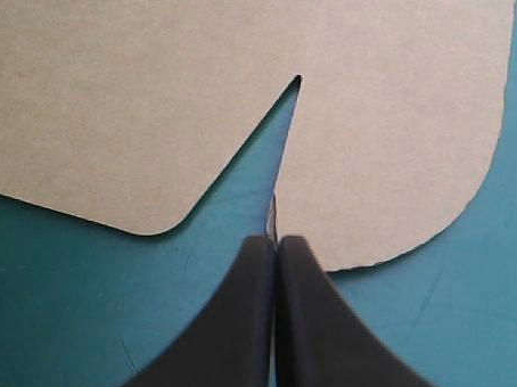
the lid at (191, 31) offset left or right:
left by 0.040 meters
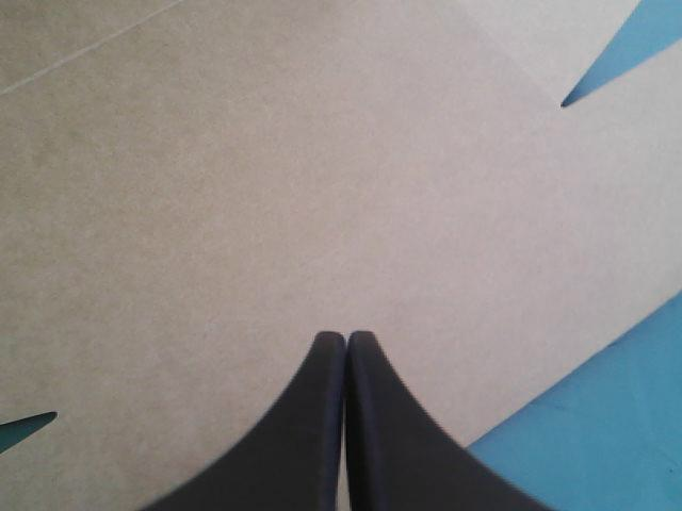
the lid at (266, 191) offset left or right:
left by 0.040 meters
